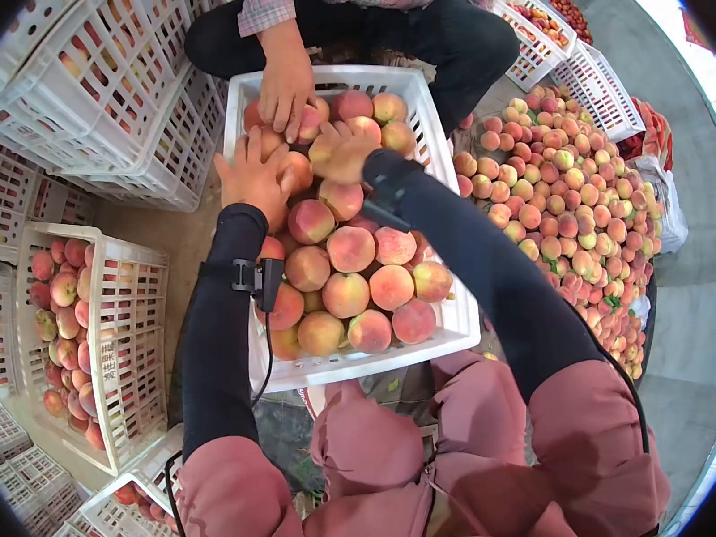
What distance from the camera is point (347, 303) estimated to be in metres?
0.392

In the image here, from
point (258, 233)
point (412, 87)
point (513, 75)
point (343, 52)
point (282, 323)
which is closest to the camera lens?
point (258, 233)

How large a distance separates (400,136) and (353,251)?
23.3cm

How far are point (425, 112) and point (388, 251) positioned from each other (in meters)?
0.258

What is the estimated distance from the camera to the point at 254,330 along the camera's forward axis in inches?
14.10

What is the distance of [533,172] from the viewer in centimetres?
70.8

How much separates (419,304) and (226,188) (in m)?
0.330

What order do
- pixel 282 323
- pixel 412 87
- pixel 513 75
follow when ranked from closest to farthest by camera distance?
1. pixel 282 323
2. pixel 412 87
3. pixel 513 75

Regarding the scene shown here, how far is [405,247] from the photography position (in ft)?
1.351

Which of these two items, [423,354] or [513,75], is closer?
[423,354]

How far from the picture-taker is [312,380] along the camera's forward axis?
345 millimetres

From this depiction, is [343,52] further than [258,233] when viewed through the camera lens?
Yes

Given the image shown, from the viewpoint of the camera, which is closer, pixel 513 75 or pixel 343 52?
pixel 343 52

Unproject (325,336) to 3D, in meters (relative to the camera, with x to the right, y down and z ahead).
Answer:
(-0.046, 0.098, 0.385)

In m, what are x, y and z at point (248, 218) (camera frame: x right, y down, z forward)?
(-0.130, -0.060, 0.305)

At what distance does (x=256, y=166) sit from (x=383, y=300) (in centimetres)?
26.7

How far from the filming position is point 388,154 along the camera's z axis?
0.290 m

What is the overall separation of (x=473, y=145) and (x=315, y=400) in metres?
0.854

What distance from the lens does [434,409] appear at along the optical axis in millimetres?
365

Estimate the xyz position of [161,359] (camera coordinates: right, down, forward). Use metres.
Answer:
(-0.515, 0.241, 0.556)

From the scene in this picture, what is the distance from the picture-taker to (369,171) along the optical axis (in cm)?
29.4

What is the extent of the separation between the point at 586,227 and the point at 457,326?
561mm

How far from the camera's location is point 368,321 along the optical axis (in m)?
0.402
